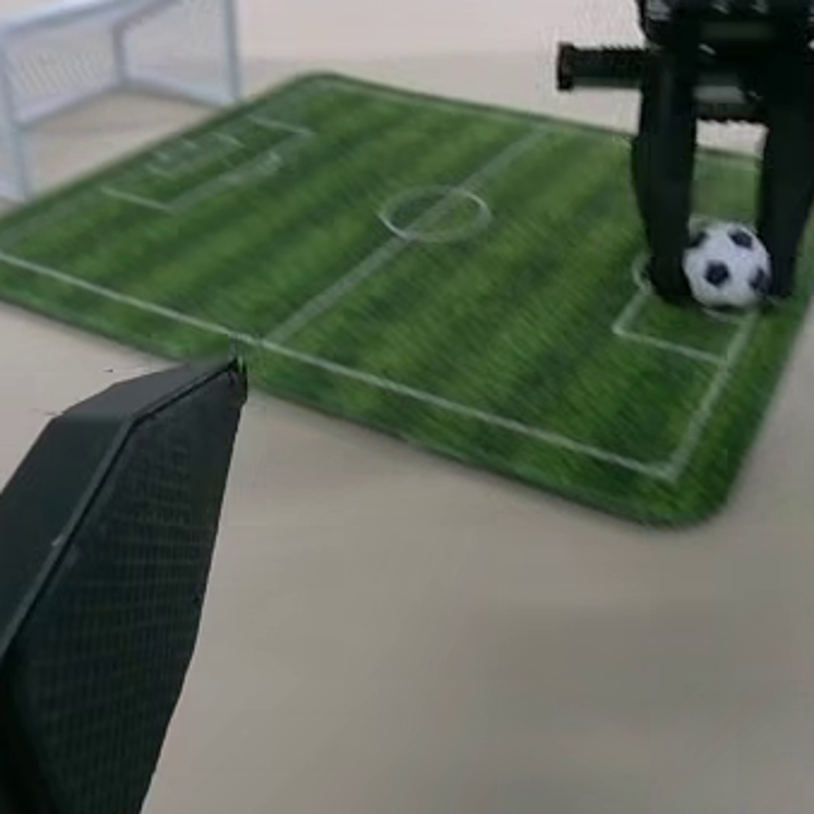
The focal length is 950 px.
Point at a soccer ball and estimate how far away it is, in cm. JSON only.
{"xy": [723, 260], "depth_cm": 24.8}
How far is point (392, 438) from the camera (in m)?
0.209
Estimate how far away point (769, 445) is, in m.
0.206
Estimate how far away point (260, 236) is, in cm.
28.7
